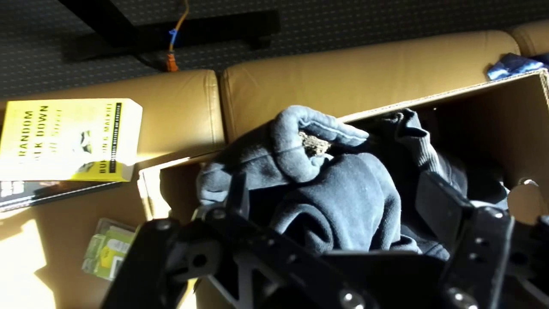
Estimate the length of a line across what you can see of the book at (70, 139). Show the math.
True size ≈ 14.0 cm
Opposite edges: (70, 179), (71, 99)
Apparent size = √((71 − 70)² + (179 − 99)²) = 80 px
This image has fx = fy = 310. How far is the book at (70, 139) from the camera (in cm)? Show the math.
Distance from the camera = focal length × true size ÷ apparent size = 310 × 14.0 ÷ 80 = 54.2 cm
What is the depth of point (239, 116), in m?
0.61
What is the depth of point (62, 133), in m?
0.52
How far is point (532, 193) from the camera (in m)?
0.31
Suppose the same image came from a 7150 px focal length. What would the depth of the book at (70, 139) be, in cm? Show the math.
Distance from the camera = focal length × true size ÷ apparent size = 7150 × 14.0 ÷ 80 = 1251.2 cm
